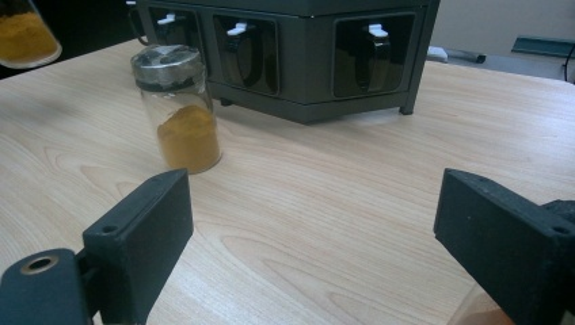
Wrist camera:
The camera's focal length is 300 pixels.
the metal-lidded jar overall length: 0.118 m
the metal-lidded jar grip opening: 0.054 m
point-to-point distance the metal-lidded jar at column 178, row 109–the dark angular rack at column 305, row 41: 0.136 m
